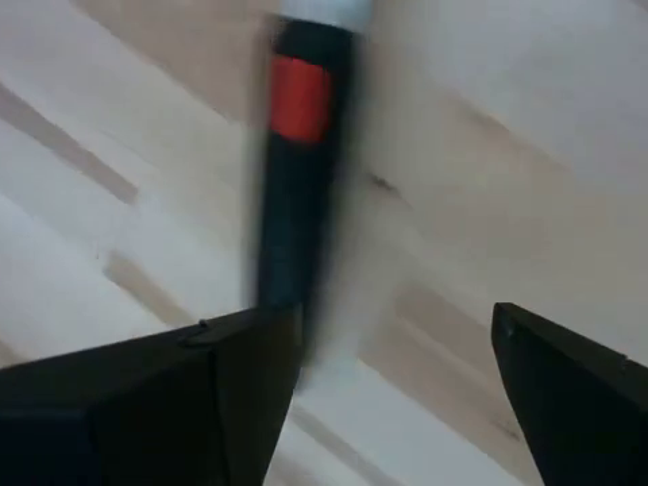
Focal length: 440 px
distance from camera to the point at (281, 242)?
5.4 inches

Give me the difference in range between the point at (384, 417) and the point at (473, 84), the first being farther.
1.7 inches

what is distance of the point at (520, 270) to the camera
5.1 inches

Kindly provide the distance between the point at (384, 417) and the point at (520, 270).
3.0 inches

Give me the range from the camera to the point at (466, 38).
4.6 inches

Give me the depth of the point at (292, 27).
4.4 inches

